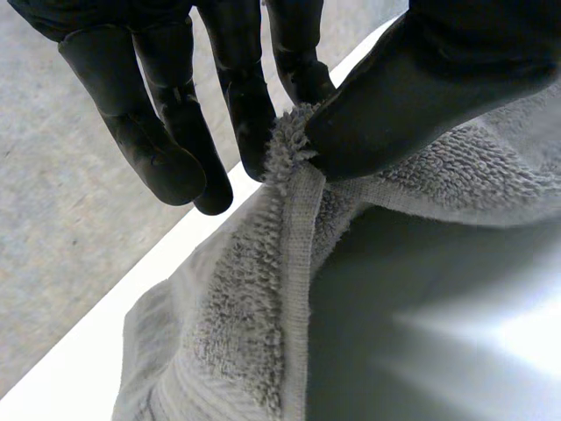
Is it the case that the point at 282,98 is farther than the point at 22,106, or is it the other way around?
the point at 282,98

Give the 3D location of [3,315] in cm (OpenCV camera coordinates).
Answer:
(-42.7, 15.6, 52.4)

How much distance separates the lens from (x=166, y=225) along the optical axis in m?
0.646

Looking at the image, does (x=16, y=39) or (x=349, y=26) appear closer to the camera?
(x=16, y=39)

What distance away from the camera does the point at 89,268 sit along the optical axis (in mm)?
582

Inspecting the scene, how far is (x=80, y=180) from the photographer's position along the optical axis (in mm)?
568

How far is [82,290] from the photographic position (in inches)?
22.77

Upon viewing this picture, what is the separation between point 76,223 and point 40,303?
0.456ft

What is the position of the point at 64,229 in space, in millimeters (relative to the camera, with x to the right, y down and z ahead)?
(-356, 26, 561)

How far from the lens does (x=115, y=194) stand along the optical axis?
598 millimetres

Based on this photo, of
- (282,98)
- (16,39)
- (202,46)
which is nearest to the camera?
(16,39)

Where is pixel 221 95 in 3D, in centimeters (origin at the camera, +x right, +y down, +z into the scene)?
(-12.0, -23.7, 68.9)

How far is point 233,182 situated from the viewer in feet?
2.076

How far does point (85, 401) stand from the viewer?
366mm

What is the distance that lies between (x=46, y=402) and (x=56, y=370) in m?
0.066

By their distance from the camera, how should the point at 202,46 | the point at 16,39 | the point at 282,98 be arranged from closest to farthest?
the point at 16,39, the point at 202,46, the point at 282,98

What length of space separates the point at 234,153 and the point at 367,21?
0.522 metres

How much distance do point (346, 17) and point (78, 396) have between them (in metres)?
0.922

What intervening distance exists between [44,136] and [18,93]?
69 mm

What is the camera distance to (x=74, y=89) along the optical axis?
55.8cm

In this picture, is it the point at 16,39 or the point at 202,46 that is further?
the point at 202,46

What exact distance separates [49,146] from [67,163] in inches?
1.39

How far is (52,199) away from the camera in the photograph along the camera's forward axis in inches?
21.62
